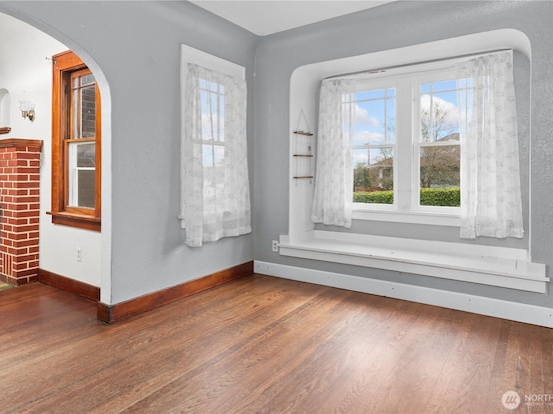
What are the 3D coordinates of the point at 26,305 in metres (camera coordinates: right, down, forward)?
(-2.08, 0.82, 3.21)

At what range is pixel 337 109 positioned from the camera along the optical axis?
4.23 metres

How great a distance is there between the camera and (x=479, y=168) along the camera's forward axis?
3409 mm

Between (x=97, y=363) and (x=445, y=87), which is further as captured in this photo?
(x=445, y=87)

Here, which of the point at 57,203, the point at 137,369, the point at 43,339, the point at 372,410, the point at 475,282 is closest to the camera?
the point at 372,410

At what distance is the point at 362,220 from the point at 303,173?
2.69 ft

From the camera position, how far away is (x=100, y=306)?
2.89 m

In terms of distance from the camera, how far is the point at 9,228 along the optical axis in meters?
3.90

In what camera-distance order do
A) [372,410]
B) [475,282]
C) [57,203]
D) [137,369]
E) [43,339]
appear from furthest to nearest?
1. [57,203]
2. [475,282]
3. [43,339]
4. [137,369]
5. [372,410]

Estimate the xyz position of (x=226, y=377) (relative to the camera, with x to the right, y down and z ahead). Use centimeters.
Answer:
(-27, 92, 210)

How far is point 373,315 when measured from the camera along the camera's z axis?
3034mm

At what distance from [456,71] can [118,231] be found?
3.23 metres

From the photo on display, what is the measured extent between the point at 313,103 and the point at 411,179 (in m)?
1.38

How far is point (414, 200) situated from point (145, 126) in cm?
266

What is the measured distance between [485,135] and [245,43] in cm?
248

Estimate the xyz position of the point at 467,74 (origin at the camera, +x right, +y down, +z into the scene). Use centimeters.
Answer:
(169, -118, 349)

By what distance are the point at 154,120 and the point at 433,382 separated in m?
2.66

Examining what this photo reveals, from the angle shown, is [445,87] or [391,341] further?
[445,87]

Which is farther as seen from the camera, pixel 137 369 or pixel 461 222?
pixel 461 222

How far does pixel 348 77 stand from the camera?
421cm

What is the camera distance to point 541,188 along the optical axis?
2.85 meters

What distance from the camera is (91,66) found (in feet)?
9.03

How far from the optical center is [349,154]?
4.20m
